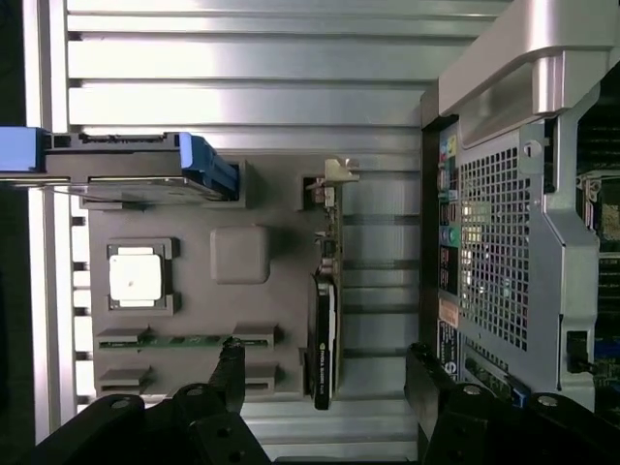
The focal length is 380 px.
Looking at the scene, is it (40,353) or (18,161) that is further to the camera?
(40,353)

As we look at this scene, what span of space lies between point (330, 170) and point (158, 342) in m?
0.211

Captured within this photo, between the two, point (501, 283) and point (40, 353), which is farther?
point (40, 353)

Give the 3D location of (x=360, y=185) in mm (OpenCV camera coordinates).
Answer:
(46, -45, 337)

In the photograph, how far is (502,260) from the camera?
22.4 centimetres

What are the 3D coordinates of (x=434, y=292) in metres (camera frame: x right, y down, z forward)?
(0.107, 0.047, 0.324)

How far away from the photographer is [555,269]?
0.176 m

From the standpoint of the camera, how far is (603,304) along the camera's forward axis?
32.5 centimetres

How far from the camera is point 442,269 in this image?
1.037 feet

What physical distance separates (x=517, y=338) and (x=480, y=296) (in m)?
0.047

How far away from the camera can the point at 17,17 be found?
356 mm

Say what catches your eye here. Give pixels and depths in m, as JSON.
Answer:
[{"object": "open computer case", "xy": [505, 242], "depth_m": 0.221}, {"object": "gpu", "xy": [324, 333], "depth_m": 0.259}, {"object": "grey holder", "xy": [281, 291], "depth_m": 0.334}, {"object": "hard drive", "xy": [145, 165], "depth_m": 0.178}]

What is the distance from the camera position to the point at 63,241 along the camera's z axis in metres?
0.333

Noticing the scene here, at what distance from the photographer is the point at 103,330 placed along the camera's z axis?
0.327 meters

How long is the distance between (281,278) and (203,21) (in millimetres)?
234

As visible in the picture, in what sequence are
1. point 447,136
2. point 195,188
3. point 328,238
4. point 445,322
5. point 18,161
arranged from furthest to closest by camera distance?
point 445,322, point 447,136, point 328,238, point 195,188, point 18,161

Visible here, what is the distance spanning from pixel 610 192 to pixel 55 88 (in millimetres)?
487

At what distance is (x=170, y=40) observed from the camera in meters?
0.330
